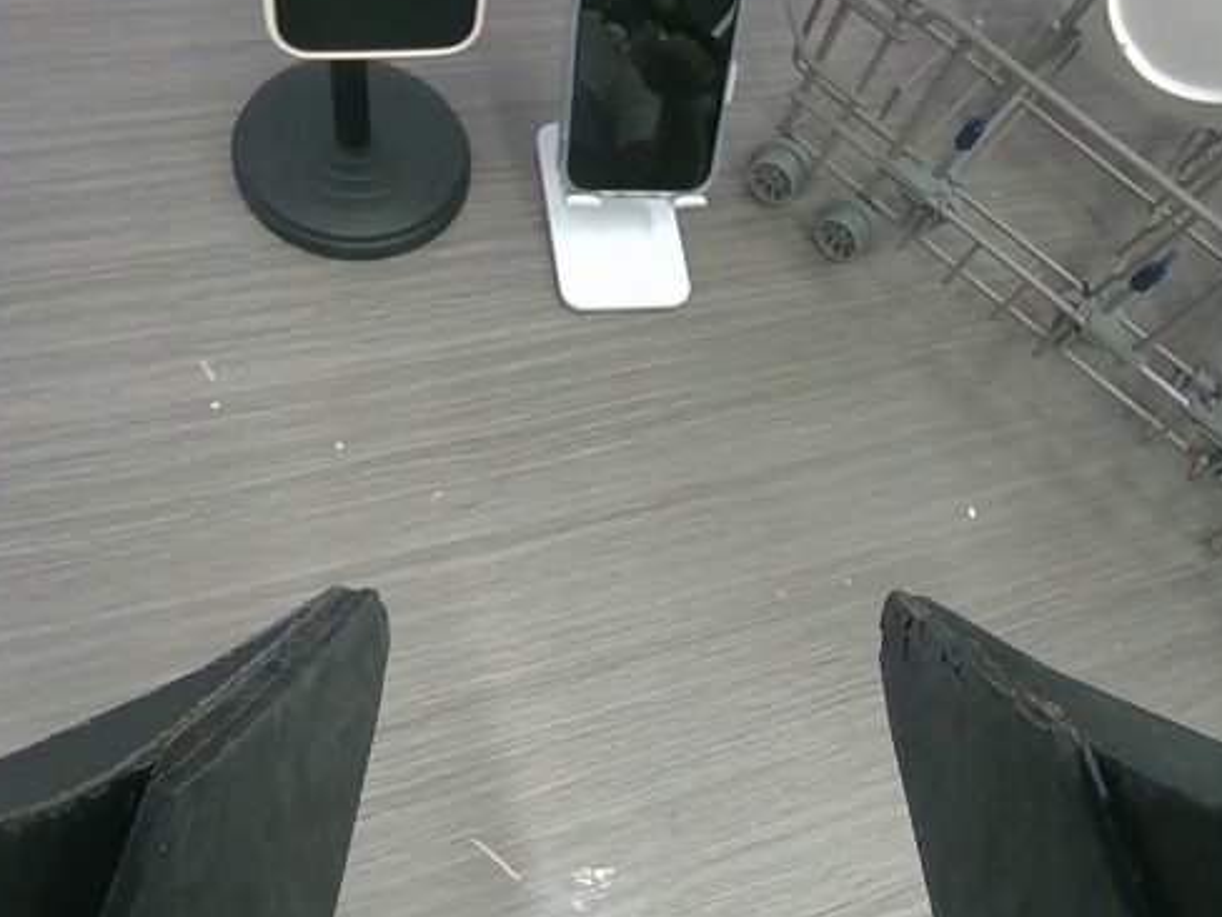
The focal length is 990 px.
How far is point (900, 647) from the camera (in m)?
0.14
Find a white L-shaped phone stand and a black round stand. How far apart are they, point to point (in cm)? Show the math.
White L-shaped phone stand: pixel (614, 244), depth ≈ 49.2 cm
Black round stand: pixel (354, 161), depth ≈ 46.2 cm
Offset across the image ≈ 12.6 cm
Depth offset = 49.2 - 46.2 = 3.0 cm
Distance = √(offset across the image² + depth offset²) = √(12.6² + 3.0²) = 13.0 cm
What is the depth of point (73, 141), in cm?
45.4
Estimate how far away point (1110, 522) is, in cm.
50.9
